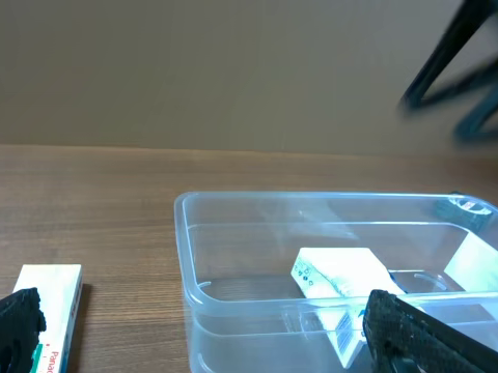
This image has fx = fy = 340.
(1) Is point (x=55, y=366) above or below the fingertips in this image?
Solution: below
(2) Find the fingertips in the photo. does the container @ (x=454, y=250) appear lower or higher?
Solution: higher
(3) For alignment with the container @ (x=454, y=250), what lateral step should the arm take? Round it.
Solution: 27 centimeters right
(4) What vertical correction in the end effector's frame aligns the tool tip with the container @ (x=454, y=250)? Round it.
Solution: 14 centimeters down
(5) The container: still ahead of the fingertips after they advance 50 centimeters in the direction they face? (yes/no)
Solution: no
